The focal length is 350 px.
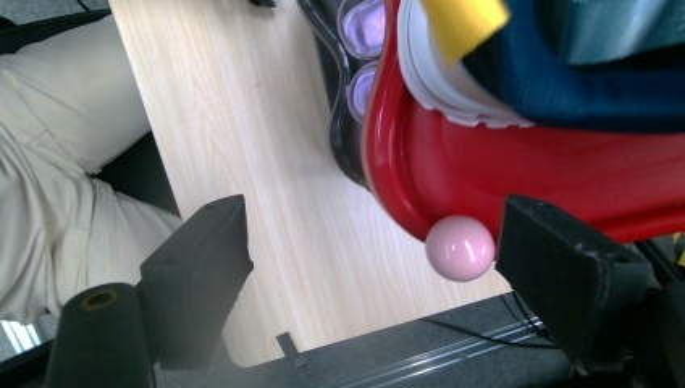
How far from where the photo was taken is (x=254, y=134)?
476 mm

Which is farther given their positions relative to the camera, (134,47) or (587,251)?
(134,47)

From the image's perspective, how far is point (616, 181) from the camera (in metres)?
0.160

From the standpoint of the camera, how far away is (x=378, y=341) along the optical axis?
1.302 m

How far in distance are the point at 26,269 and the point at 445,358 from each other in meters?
1.298

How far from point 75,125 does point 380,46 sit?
484 millimetres

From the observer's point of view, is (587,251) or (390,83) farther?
(390,83)

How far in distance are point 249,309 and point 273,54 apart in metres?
0.362

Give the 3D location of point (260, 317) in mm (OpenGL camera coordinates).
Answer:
(-121, -185, -522)

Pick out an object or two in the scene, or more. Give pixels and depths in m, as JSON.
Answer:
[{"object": "red tray", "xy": [517, 173], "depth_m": 0.177}]

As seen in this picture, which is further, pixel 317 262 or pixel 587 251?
pixel 317 262

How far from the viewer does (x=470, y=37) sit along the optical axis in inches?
2.51

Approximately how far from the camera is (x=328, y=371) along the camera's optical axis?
1.305 m

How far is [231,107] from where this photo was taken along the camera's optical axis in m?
0.467

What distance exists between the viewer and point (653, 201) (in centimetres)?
15.6

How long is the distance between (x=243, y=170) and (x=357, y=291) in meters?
0.245

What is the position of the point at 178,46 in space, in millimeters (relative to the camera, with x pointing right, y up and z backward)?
(-209, 189, -447)

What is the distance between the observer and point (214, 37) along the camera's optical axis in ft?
1.475
